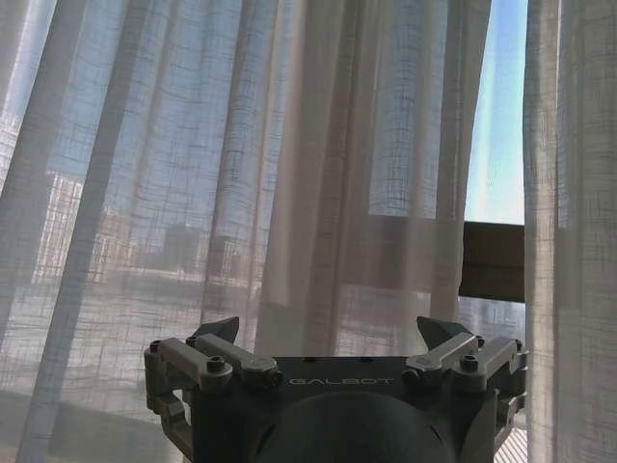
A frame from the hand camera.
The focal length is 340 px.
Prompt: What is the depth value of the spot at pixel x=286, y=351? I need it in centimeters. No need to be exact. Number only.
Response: 57

